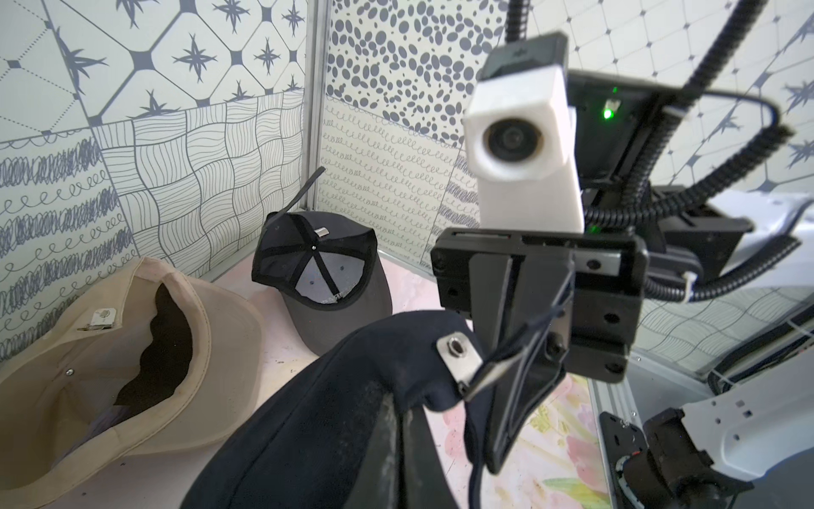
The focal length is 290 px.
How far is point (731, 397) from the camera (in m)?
0.326
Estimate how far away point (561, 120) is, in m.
0.095
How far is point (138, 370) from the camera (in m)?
0.371
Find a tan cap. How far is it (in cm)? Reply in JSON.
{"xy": [66, 377], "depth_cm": 33.5}
